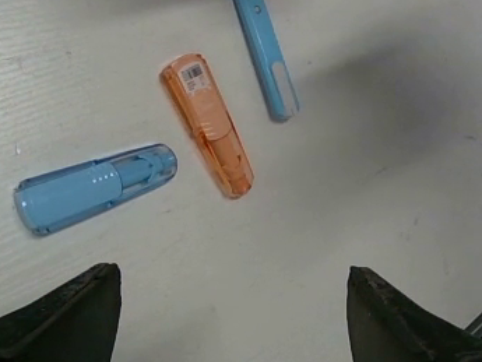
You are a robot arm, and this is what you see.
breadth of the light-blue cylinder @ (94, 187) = 2.6 cm
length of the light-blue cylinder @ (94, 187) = 8.6 cm
